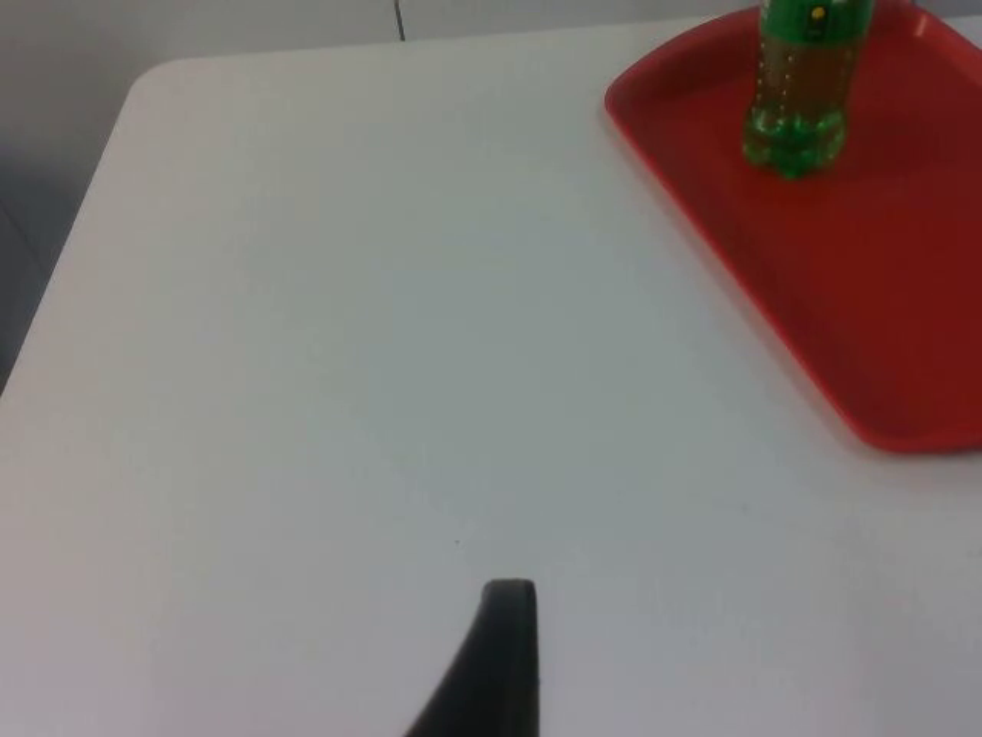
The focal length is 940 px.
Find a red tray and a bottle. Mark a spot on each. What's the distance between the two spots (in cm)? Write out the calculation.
Red tray: pixel (856, 257), depth ≈ 54.9 cm
Bottle: pixel (809, 37), depth ≈ 52.0 cm
Difference across the image ≈ 12.2 cm
Depth difference = 54.9 - 52.0 = 2.9 cm
Total distance = sqrt(difference across the image^2 + depth difference^2) = sqrt(12.2^2 + 2.9^2) = 12.5 cm
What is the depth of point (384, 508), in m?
0.465
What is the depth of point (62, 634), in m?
0.435
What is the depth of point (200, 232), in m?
0.614
